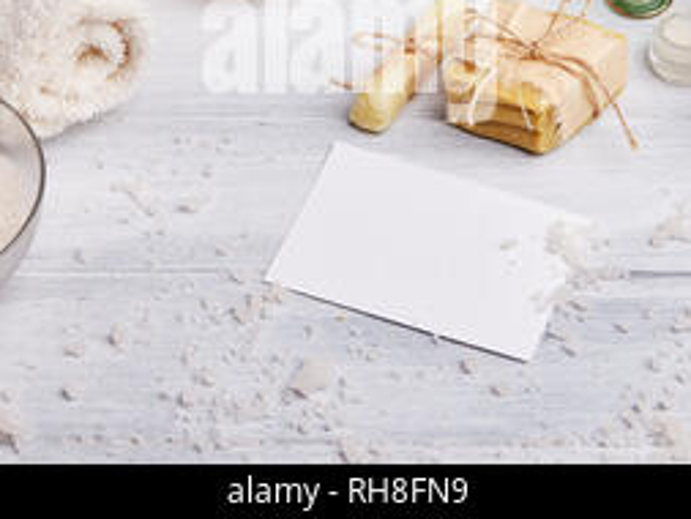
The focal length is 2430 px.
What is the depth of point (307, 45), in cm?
126.5
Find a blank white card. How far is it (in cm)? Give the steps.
Location: (427, 252)
Endpoints: (299, 217), (561, 285)
Size in pixels = √((561 - 299)² + (285 - 217)²) = 271 px
Real size ≈ 13.1 cm
Distance from the camera = focal length · real size / size in pixels = 2430 · 13.1 / 271 = 117.5 cm
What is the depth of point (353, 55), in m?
1.258
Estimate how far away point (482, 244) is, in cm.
117.7
